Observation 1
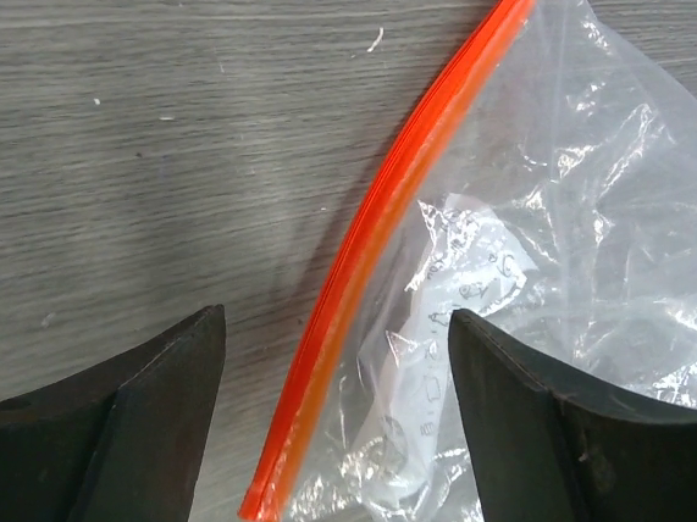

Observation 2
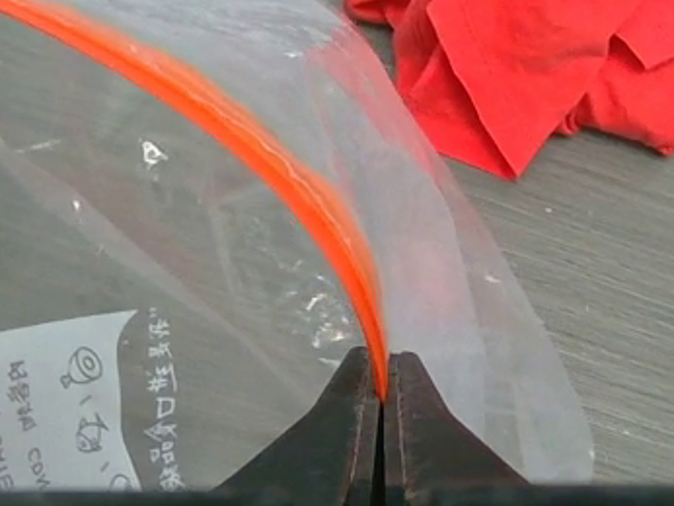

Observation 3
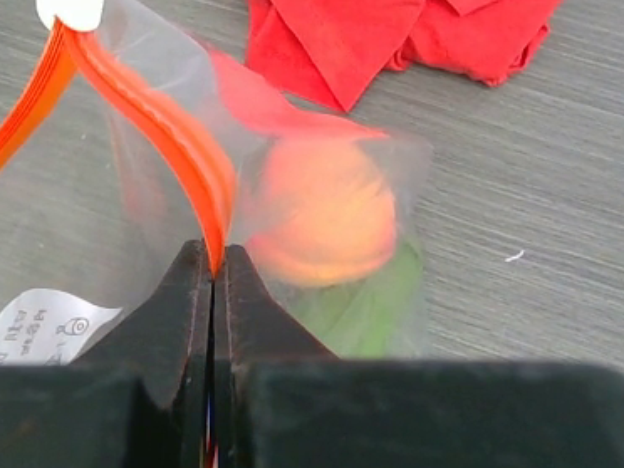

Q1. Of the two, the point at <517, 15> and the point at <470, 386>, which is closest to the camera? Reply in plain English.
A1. The point at <470, 386>, I think.

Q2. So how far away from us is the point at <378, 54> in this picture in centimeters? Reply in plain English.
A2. The point at <378, 54> sits about 38.3 centimetres away.

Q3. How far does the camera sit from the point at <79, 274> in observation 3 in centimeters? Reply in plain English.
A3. 35.5 centimetres from the camera.

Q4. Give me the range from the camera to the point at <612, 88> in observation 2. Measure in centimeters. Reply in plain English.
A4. The depth is 38.4 centimetres.

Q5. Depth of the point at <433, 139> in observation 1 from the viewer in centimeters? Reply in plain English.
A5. The point at <433, 139> in observation 1 sits about 18.7 centimetres away.

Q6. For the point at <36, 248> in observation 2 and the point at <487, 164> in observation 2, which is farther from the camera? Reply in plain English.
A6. The point at <487, 164> in observation 2, it's more distant.

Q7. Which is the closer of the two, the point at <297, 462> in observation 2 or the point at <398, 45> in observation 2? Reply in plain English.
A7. The point at <297, 462> in observation 2 is closest.

